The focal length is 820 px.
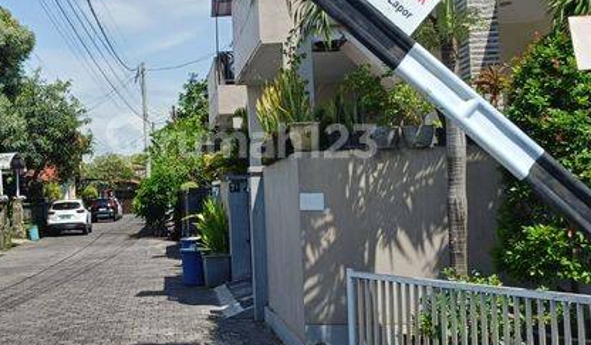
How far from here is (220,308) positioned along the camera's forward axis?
12.6m

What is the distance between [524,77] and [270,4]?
23.8 feet

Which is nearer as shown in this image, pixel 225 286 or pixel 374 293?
pixel 374 293

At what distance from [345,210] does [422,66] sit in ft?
12.5

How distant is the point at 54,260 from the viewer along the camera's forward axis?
2289cm

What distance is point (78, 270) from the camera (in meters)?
19.6

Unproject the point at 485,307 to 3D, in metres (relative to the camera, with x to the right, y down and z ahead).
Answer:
(1.37, 0.97, 6.11)

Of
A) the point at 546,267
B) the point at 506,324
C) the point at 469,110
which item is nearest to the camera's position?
the point at 469,110

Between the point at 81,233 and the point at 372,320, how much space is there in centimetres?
3055

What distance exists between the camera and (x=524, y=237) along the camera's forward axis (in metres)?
7.15

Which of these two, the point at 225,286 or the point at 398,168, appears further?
the point at 225,286

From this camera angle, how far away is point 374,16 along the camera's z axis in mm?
4082

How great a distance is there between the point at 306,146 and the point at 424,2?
13.0ft

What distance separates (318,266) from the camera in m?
7.78

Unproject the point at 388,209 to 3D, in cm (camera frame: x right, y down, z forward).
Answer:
(87, 34, 782)

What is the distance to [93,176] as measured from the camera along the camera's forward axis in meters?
65.1

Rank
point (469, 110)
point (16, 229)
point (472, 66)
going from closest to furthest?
point (469, 110) < point (472, 66) < point (16, 229)

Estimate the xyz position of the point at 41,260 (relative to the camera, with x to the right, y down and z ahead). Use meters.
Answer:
(-7.22, 2.51, 23.13)

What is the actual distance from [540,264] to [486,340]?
1194 mm

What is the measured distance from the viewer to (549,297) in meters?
5.54

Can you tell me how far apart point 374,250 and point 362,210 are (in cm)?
39

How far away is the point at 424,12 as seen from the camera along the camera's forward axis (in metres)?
4.09
